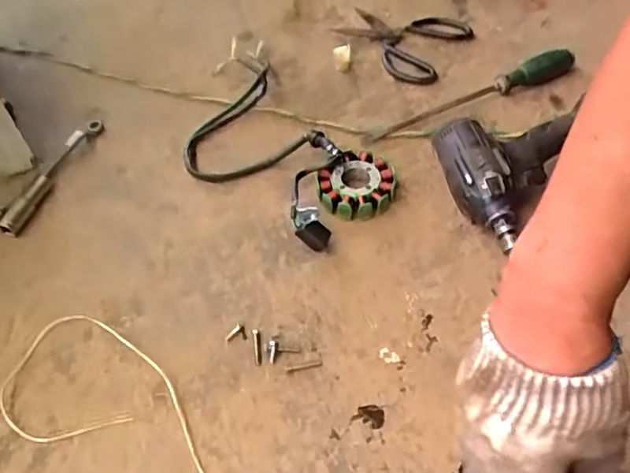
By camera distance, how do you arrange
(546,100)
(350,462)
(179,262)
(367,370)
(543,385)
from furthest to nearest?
(546,100) → (179,262) → (367,370) → (350,462) → (543,385)

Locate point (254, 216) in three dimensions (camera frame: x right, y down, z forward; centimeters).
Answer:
(-6.6, -2.2, 66.0)

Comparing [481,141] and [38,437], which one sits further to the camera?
[481,141]

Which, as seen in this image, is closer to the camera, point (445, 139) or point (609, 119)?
point (609, 119)

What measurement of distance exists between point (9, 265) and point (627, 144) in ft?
1.983

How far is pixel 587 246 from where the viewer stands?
13.17 inches

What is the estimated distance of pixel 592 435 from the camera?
0.346m

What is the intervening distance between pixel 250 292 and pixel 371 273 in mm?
127

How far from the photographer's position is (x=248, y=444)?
0.509 m

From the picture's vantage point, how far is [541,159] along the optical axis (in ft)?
2.149

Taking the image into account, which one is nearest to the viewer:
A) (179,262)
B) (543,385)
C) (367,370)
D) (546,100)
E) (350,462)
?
(543,385)

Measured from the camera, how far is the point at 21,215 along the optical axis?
25.91 inches

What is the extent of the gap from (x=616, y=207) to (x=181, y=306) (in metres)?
0.402

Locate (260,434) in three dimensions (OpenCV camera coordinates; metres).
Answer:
(-0.046, 0.168, 0.514)

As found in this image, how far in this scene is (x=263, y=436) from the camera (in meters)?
0.514

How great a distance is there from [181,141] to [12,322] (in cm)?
49.2

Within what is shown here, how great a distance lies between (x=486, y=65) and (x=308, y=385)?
1.853 feet

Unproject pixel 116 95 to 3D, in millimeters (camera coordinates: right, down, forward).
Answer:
(-278, -197, 851)

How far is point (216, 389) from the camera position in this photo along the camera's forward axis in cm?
53.5

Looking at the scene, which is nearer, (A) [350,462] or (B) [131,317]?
(A) [350,462]

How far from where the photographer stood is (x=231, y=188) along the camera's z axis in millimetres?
695

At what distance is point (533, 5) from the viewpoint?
94.2 centimetres

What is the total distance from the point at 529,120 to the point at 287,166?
0.328 meters
